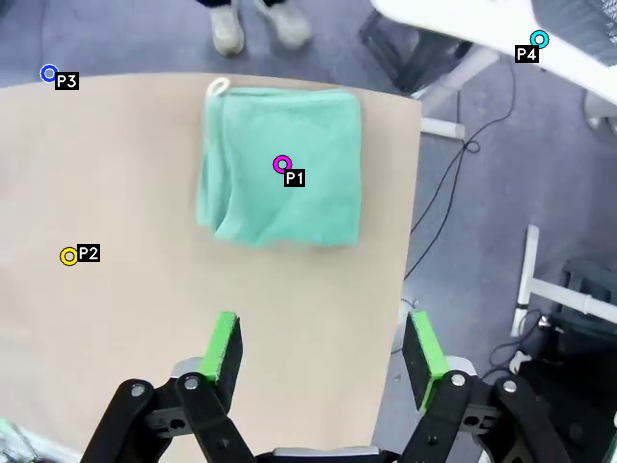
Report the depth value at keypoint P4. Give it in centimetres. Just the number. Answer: 40.7
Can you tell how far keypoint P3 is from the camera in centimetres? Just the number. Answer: 119.2
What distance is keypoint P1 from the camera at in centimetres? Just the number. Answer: 36.4
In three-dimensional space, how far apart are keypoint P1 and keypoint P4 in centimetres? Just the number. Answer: 46.8
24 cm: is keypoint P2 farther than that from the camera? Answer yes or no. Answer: Yes.
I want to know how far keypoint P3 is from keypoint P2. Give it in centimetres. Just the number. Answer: 146.9
